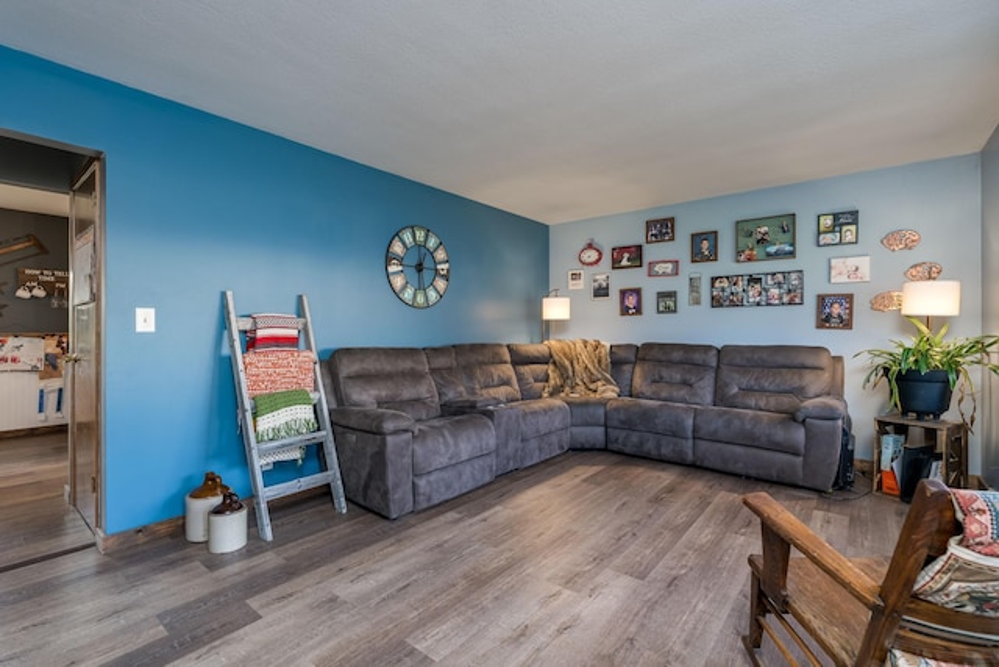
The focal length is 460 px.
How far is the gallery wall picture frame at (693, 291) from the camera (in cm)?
453.5
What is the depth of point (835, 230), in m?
3.770
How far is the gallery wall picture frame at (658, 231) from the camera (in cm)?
472.3
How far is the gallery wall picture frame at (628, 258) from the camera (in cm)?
496.5
